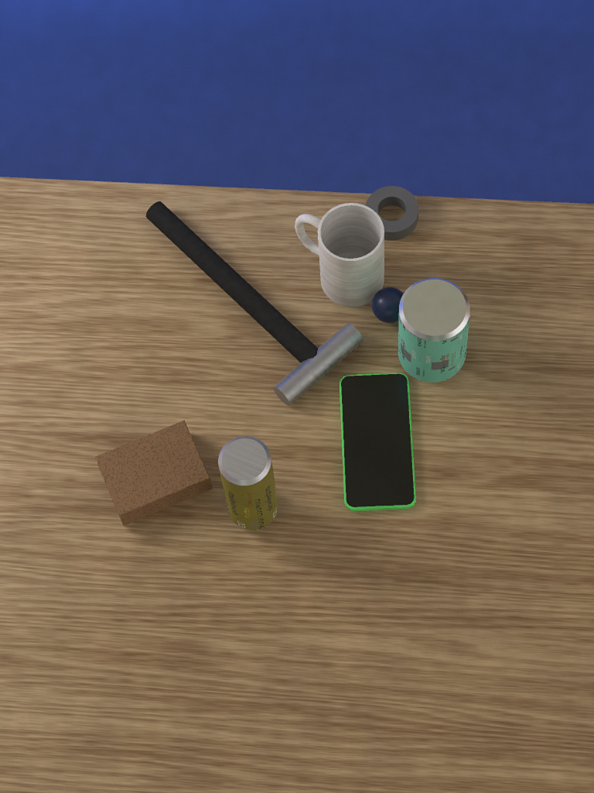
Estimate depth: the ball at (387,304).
~1.95m
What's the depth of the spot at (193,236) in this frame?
~2.02m
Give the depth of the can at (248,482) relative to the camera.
~1.77m
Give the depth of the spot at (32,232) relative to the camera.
~2.06m
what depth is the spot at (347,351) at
~1.96m
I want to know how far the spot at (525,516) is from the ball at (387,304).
~0.27m
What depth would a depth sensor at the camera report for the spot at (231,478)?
~1.77m
